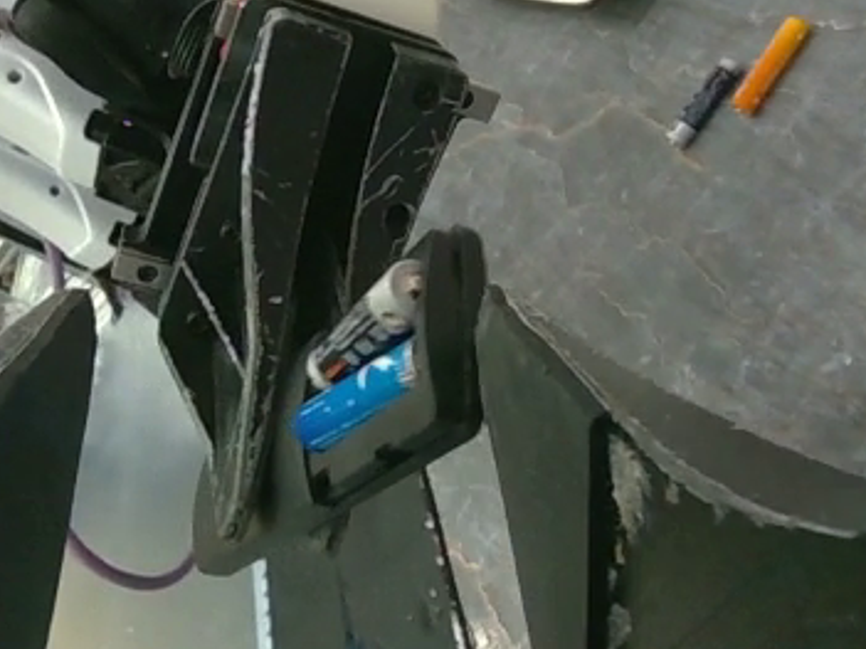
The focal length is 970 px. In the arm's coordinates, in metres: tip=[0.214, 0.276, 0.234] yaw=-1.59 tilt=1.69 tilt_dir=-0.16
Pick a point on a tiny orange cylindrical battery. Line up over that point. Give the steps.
Tiny orange cylindrical battery: at (790, 33)
Going straight down, the gripper lands at: (404, 376)
Offset right in the image ~ 0.064 m
Offset up in the image ~ 0.235 m
Image right, in the arm's axes = (cos(yaw), sin(yaw)) = (cos(-1.59), sin(-1.59)) = (-0.019, -1.000)
Image up, in the arm's axes = (-sin(yaw), cos(yaw)) = (1.000, -0.019)
Move = offset right * image right + offset up * image up = 0.064 * (-0.019, -1.000) + 0.235 * (1.000, -0.019) = (0.234, -0.068) m
Target = tip + move = (0.214, 0.276) + (0.234, -0.068) = (0.448, 0.208) m
Distance to move = sqrt(0.234**2 + (-0.068)**2) = 0.244 m
Lined up to begin with (within 0.02 m)? 0.244 >= 0.02, so no
